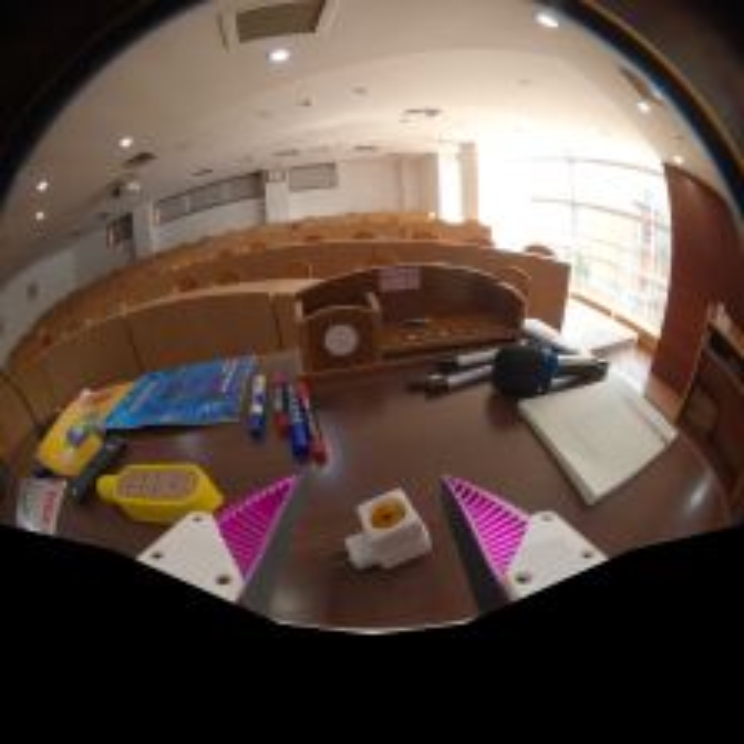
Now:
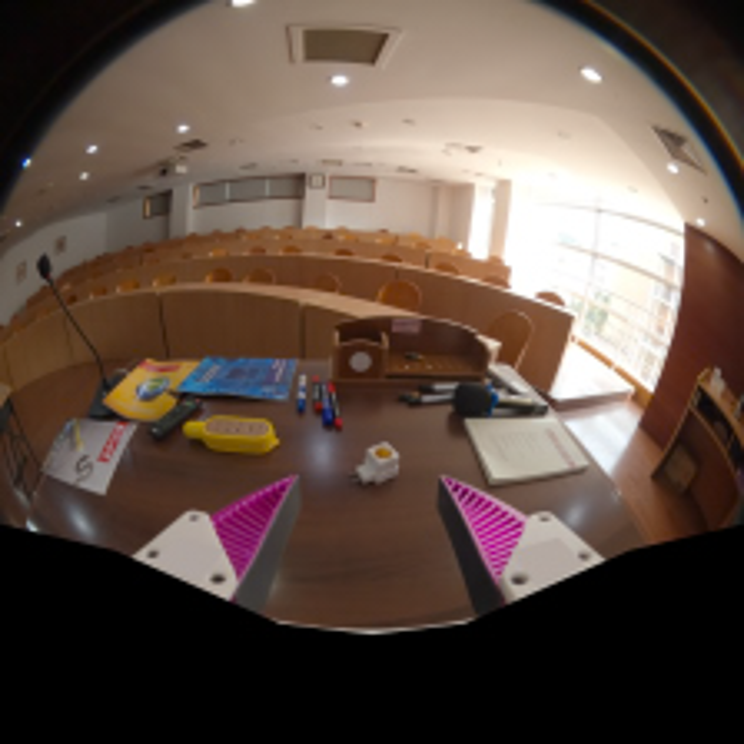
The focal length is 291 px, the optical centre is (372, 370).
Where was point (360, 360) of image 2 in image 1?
[341, 338]
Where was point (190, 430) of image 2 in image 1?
[104, 489]
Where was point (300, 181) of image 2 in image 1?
[258, 178]
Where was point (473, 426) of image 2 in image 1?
[535, 412]
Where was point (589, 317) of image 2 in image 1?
[578, 267]
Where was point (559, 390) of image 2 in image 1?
hidden
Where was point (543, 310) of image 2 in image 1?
[537, 262]
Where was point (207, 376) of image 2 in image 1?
[138, 401]
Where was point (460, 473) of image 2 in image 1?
[542, 500]
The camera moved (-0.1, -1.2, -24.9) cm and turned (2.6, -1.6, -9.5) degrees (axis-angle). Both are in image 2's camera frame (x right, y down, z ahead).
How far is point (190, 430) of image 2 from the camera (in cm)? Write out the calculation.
Same point in image 1: (104, 489)
Lens distortion: too large to triangulate
Estimated depth ≈ 45.1 cm
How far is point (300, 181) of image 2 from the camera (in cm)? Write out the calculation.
Same point in image 1: (258, 178)
Lens distortion: too large to triangulate
Estimated depth ≈ 596.2 cm
